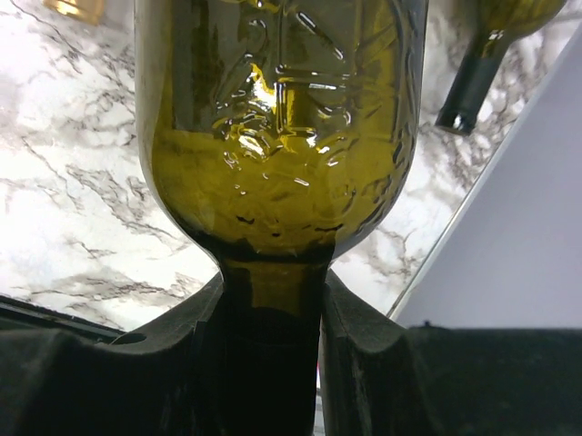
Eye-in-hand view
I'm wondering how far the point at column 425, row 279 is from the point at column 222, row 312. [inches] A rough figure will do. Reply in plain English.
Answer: I'd say 14 in.
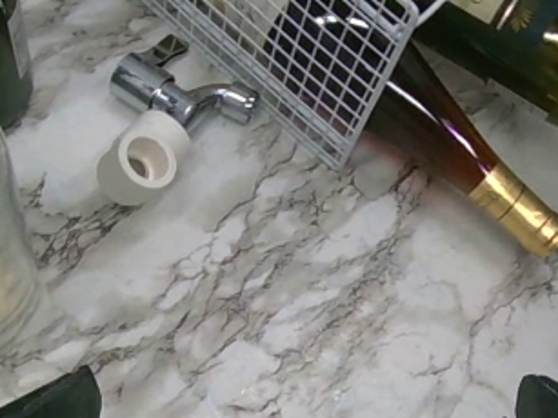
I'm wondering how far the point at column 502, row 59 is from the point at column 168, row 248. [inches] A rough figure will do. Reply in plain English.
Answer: I'd say 9 in.
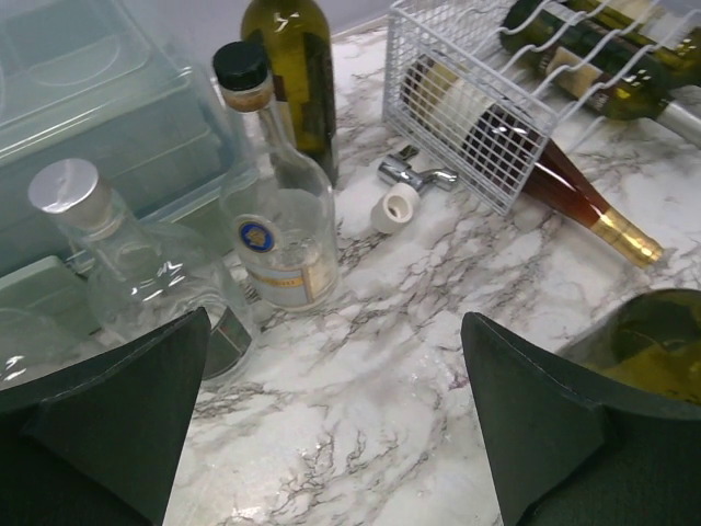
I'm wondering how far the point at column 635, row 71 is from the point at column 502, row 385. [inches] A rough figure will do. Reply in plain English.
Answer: I'd say 21 in.
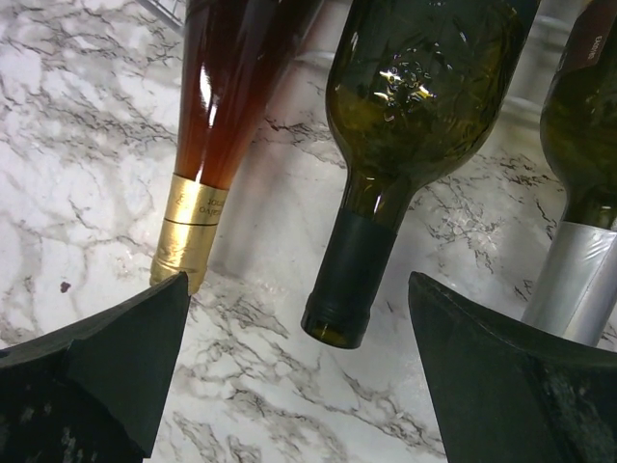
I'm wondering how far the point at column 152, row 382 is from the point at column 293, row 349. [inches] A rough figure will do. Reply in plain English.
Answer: I'd say 5 in.
